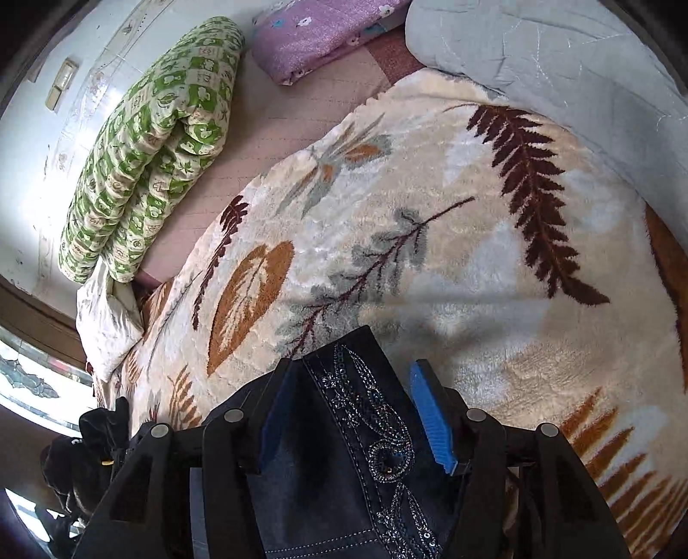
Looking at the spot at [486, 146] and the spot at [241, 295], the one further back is the spot at [241, 295].
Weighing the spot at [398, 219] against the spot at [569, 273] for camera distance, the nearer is the spot at [569, 273].
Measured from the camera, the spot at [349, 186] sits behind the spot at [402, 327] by 8.8 centimeters.
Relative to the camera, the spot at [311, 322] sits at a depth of 19.3 centimeters.
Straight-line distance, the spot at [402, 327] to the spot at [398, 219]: 8.3 centimeters.
